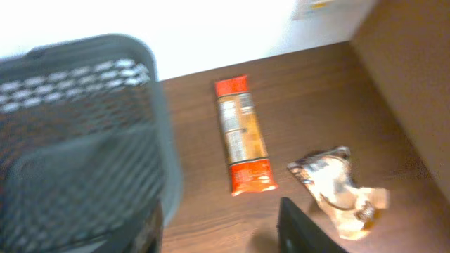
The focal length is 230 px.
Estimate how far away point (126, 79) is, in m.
0.437
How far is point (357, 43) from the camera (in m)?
0.691
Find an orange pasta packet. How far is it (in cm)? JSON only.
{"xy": [252, 178], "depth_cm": 51.8}
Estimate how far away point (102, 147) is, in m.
0.536
